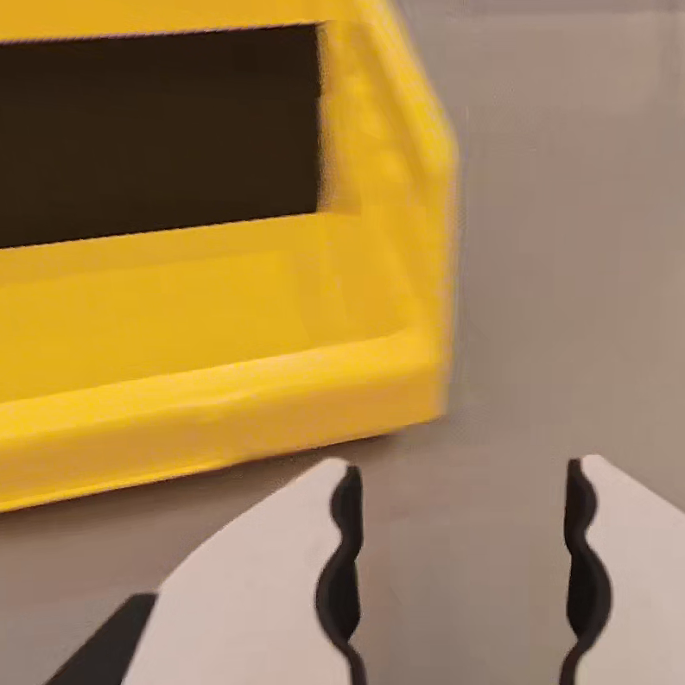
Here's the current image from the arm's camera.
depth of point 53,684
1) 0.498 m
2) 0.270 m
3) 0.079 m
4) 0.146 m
3)

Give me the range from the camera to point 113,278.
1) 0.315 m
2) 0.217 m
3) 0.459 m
1)

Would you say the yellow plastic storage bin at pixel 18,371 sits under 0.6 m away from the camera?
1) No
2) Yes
2)

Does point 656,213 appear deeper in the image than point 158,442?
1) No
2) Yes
2)

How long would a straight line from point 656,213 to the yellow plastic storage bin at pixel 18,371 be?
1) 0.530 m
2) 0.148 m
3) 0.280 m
3)

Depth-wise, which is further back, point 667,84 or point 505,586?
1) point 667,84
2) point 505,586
1)

